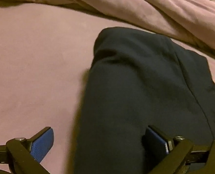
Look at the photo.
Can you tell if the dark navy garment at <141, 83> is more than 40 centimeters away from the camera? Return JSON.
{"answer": false}

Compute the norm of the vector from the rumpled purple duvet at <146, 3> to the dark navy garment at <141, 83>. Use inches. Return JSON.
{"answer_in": 21.9}

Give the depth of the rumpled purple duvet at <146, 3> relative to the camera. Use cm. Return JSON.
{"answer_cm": 64.9}

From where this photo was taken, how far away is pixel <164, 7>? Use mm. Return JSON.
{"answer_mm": 636}

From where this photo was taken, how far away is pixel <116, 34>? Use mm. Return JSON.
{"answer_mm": 283}

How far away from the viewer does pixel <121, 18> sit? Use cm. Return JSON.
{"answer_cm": 66.1}

